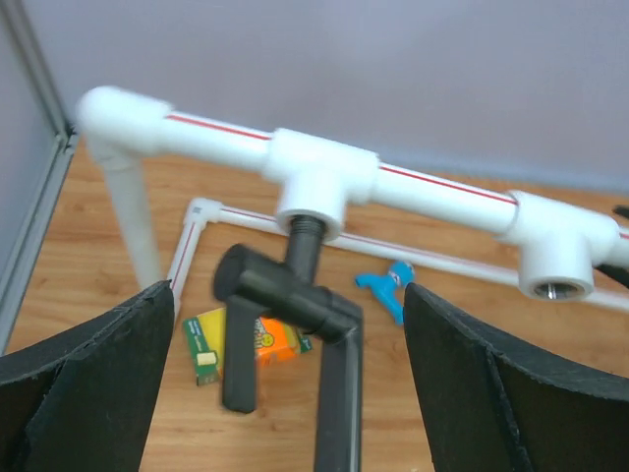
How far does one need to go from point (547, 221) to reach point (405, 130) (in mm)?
537

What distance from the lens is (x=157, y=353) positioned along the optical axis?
125 mm

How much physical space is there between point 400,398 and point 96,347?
561 mm

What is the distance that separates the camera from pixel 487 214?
0.841ft

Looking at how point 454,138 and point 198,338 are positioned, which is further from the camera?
point 454,138

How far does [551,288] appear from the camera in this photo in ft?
0.849

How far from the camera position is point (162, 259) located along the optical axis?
0.612 meters

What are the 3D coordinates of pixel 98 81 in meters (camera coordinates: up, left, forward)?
(0.244, 0.341, 0.650)

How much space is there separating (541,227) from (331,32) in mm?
455

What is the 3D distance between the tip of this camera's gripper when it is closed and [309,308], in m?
0.055

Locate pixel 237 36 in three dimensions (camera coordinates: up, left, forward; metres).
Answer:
(0.282, 0.110, 0.596)

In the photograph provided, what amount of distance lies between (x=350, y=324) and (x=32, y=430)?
15.7cm

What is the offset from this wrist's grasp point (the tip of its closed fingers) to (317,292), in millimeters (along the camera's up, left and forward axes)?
(-8, -11, 56)

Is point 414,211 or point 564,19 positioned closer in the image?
point 414,211

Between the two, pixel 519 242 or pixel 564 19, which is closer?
pixel 519 242

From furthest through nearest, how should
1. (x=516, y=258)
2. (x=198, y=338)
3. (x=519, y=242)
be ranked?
(x=516, y=258), (x=198, y=338), (x=519, y=242)

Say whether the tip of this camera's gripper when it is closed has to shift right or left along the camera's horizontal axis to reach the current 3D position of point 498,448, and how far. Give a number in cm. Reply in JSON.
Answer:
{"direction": "right", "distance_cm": 4.5}

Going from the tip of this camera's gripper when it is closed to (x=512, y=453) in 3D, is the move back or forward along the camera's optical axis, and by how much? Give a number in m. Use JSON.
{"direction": "back", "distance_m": 0.071}

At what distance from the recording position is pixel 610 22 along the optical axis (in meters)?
0.597

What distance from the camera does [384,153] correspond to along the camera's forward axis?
81.2 centimetres

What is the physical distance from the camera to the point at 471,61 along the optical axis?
0.644m

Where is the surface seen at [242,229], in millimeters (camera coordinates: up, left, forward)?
(10, 115, 666)

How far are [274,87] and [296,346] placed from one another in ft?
1.317

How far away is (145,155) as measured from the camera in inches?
9.71

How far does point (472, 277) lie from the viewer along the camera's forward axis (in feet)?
2.337

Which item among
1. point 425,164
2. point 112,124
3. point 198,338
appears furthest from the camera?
point 425,164

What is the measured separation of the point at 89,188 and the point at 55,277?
15.5 centimetres
